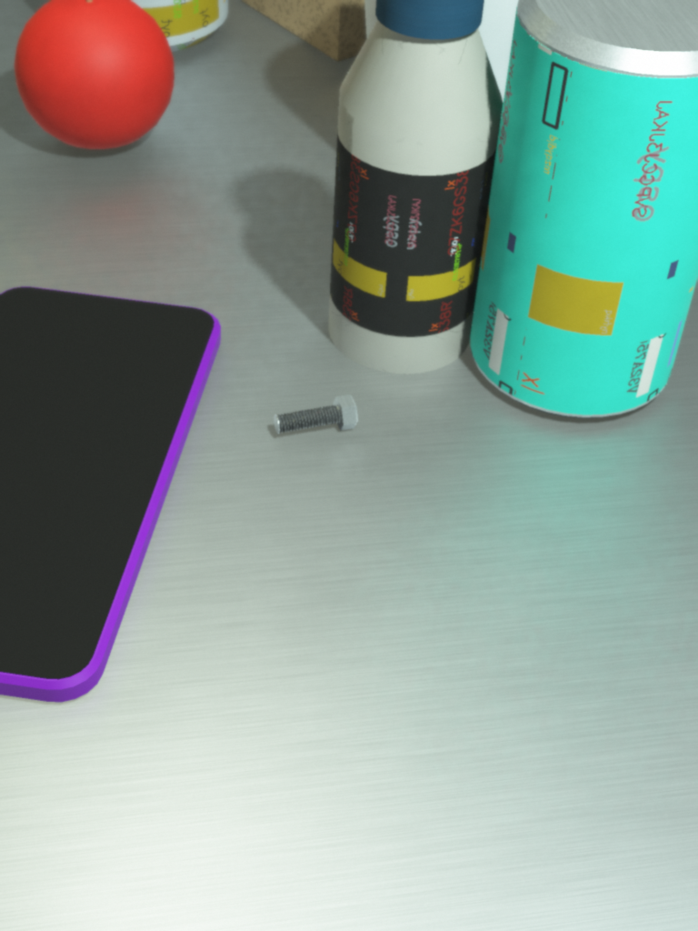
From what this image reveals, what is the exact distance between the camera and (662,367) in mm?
407

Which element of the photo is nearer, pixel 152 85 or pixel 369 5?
pixel 369 5

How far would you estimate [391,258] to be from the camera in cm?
39.5

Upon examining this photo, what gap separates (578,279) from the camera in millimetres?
373

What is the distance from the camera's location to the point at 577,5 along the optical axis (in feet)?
1.141

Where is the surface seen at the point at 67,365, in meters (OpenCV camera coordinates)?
(-0.087, -0.031, 0.406)

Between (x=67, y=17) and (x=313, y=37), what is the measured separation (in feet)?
0.467

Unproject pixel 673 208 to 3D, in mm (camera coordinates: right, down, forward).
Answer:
(89, -70, 359)

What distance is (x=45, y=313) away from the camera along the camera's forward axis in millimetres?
425

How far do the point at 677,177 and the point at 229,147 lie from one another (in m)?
0.225

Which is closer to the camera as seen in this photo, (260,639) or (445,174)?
(260,639)

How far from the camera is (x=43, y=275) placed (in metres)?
0.455

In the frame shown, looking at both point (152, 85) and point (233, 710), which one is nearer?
point (233, 710)

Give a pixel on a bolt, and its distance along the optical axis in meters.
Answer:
[320,416], 0.398 meters

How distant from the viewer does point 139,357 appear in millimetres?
411

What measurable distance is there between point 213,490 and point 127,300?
0.087 metres

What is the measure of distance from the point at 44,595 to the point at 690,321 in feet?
0.796

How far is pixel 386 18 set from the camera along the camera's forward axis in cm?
35.9
